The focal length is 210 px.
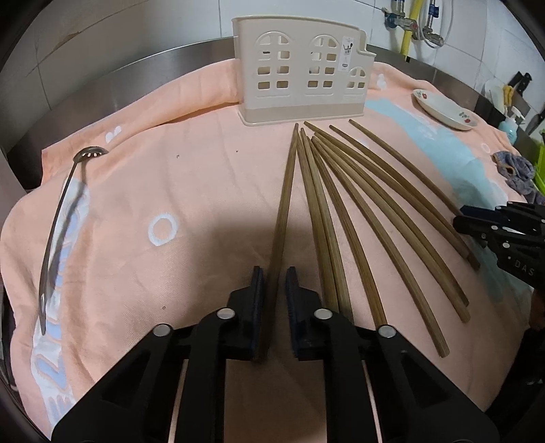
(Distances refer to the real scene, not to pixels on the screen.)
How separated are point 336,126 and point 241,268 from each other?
0.219 metres

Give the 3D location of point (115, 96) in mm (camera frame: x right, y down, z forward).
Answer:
(-240, -187, 207)

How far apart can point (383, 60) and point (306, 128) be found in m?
0.343

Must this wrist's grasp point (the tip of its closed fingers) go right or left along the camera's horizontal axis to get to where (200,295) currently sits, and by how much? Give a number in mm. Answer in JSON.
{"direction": "left", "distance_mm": 44}

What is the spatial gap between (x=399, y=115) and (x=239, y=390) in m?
0.436

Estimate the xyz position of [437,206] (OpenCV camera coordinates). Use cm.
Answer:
(16.4, -1.4, 16.4)

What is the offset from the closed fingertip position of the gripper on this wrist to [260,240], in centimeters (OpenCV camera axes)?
(-0.9, -2.1, 1.0)

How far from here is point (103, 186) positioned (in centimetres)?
17.8

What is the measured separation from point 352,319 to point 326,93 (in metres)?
0.255

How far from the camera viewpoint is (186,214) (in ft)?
0.502

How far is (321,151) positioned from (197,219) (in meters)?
0.138

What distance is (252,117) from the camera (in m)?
0.238

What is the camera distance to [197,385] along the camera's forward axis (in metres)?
0.039

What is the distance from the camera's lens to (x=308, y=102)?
0.235 meters

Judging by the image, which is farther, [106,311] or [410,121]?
[410,121]

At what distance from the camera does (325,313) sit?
7.4 centimetres

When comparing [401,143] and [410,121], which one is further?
[410,121]

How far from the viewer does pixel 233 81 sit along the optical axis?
0.259 m

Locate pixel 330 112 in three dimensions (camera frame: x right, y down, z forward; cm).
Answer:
(7.8, -14.9, 25.6)

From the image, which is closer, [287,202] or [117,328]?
[117,328]

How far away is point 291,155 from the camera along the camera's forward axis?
198mm

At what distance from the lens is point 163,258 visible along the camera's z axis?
13.0cm

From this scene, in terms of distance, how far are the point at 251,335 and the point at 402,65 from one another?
0.611 metres

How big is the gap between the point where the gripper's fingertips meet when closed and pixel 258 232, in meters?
0.032

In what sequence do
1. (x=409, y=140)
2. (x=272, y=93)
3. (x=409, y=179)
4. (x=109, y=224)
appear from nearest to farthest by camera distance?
(x=109, y=224) < (x=409, y=179) < (x=272, y=93) < (x=409, y=140)

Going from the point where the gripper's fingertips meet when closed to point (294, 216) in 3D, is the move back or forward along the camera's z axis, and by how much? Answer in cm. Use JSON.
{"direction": "forward", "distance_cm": 2.3}

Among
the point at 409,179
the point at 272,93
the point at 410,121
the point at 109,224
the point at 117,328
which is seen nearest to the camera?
the point at 117,328
